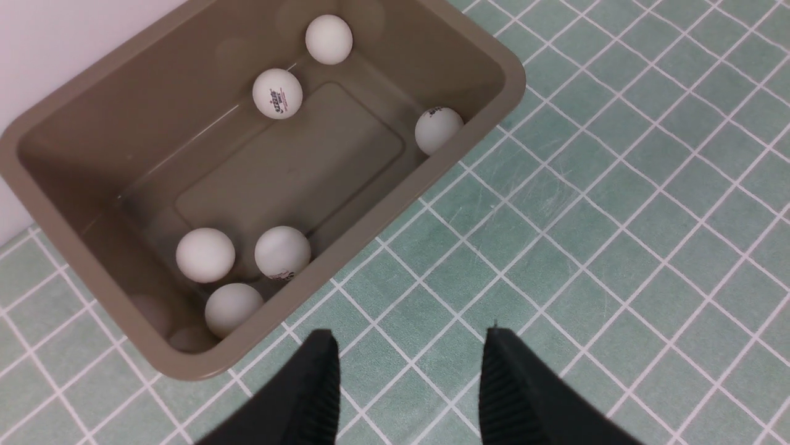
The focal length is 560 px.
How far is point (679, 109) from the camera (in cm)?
50.5
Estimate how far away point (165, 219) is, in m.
0.442
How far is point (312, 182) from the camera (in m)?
0.458
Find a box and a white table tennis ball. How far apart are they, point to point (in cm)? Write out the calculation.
Box: at (146, 156), depth: about 45.0 cm
White table tennis ball: at (278, 93), depth: about 45.1 cm
Difference across the image: about 11.8 cm
Depth difference = 45.1 - 45.0 = 0.1 cm
Distance = sqrt(difference across the image^2 + depth difference^2) = sqrt(11.8^2 + 0.1^2) = 11.8 cm
